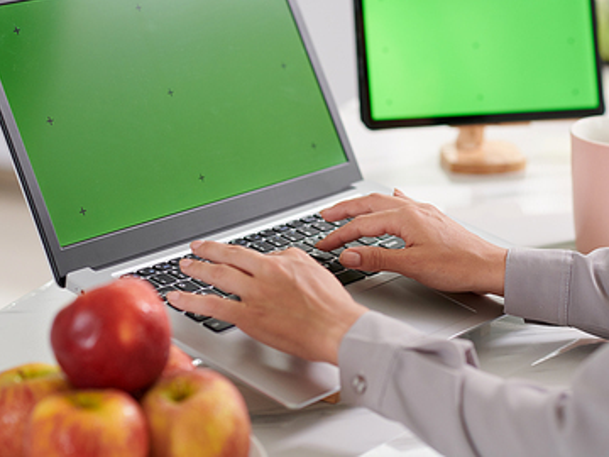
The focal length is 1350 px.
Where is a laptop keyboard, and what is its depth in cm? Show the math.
Pixel: (264, 246)
Opposite edges: (136, 276), (400, 239)
Size in the image = √((400 − 136)² + (276 − 239)²) = 267 px
Physical size ≈ 21.5 cm
Distance from the camera = focal length × physical size ÷ size in the image = 1350 × 21.5 ÷ 267 = 108.7 cm
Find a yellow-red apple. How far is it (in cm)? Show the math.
Pixel: (87, 425)
Opposite edges: (26, 430), (146, 425)
Size in the image = √((146 − 26)² + (430 − 425)²) = 120 px
Physical size ≈ 6.9 cm
Distance from the camera = focal length × physical size ÷ size in the image = 1350 × 6.9 ÷ 120 = 77.6 cm
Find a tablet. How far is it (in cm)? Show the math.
Pixel: (476, 43)
Opposite edges: (357, 46), (596, 41)
Size in the image = √((596 − 357)² + (46 − 41)²) = 239 px
Physical size ≈ 22.9 cm
Distance from the camera = focal length × physical size ÷ size in the image = 1350 × 22.9 ÷ 239 = 129.4 cm
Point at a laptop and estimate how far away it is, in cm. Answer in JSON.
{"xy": [180, 139], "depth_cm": 110.3}
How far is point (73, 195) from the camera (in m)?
1.04
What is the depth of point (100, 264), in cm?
103.9
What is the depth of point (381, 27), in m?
1.27
